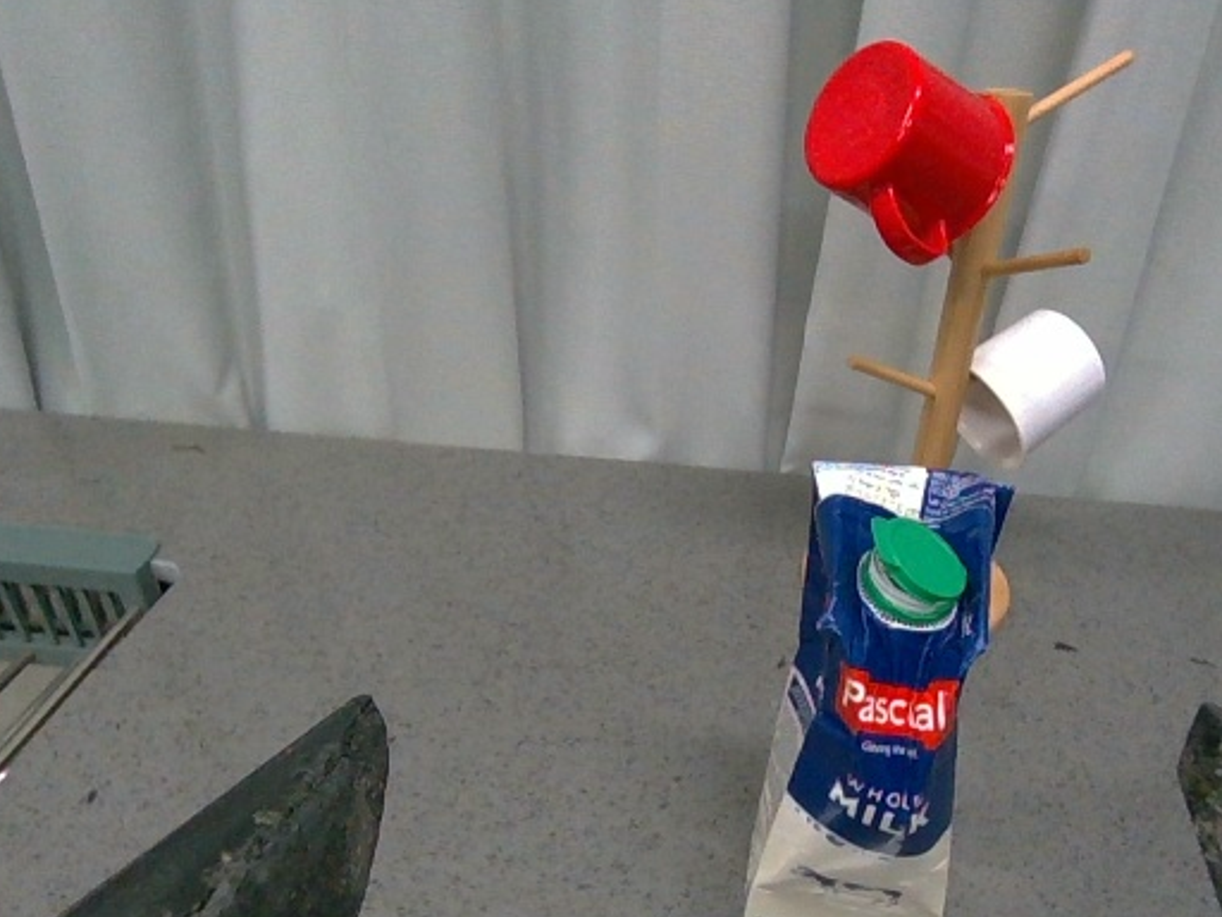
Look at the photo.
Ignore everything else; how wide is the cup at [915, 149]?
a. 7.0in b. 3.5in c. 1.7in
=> b
